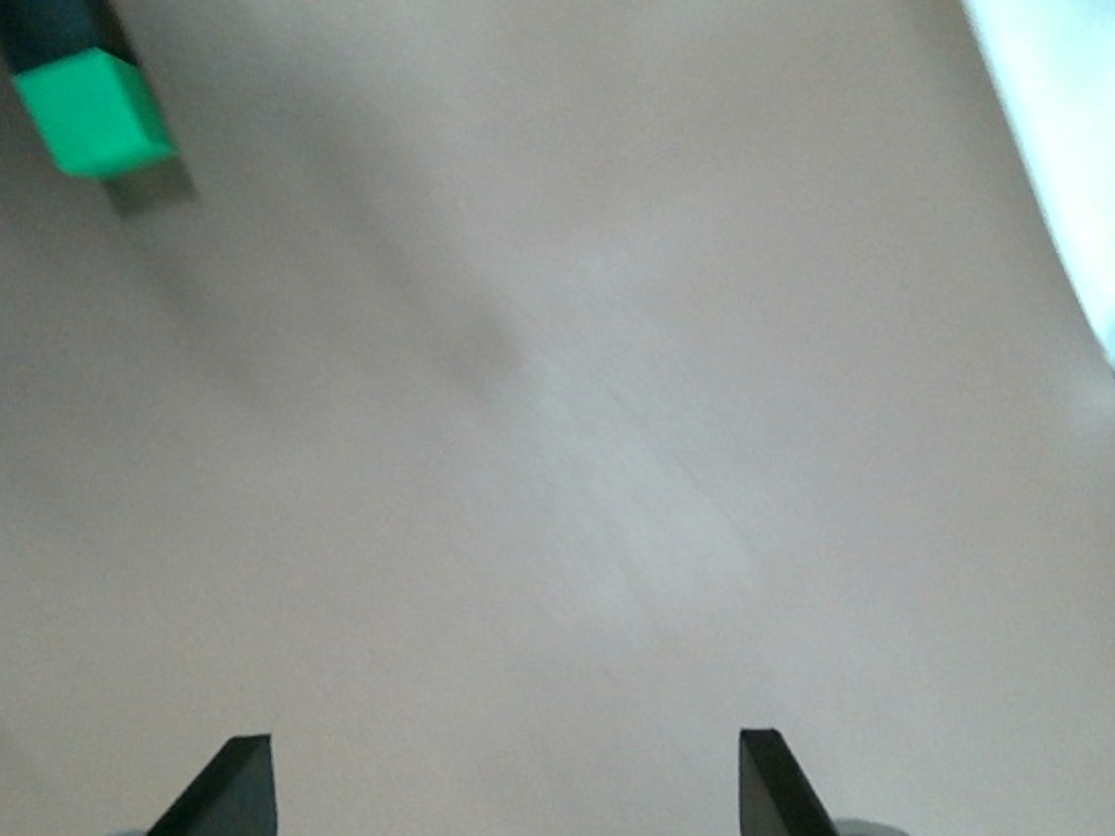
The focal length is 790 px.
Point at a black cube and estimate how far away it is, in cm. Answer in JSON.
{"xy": [43, 9], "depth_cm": 28.5}
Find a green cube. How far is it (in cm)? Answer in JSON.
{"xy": [94, 115], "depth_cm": 29.2}
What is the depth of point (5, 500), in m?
0.360
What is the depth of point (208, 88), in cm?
32.9
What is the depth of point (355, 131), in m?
0.341
